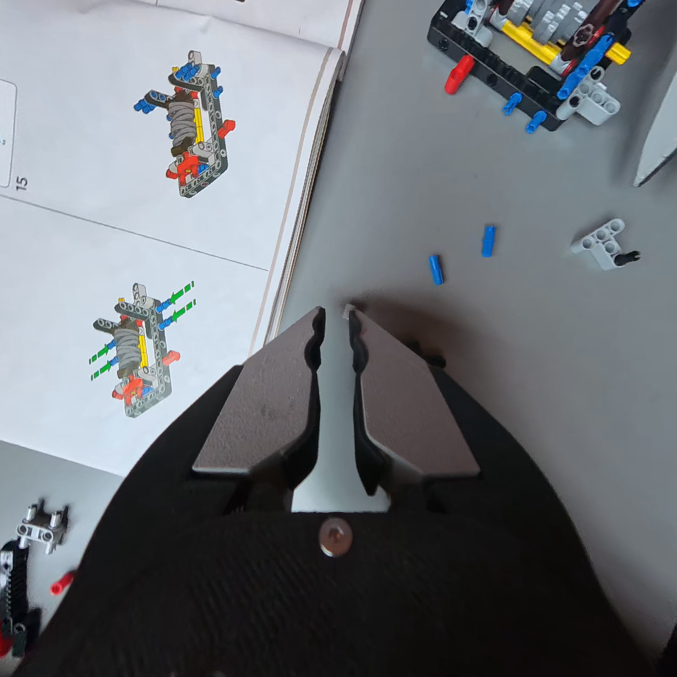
Operator: From where this photo was taken, how far away is the spot at pixel (96, 174)? Roughly is fine. Tell me briefly.
Robot: Somewhere near 16 cm.
Operator: How much distance lies between the spot at pixel (218, 111) and the spot at pixel (290, 253), point to point? Roughly is fine. Tell me briefly.
Robot: Approximately 9 cm.
Operator: Tell me the distance from the viewpoint to the spot at pixel (290, 253). Roughly is fine. Tell me briefly.
Robot: Estimated at 16 cm.
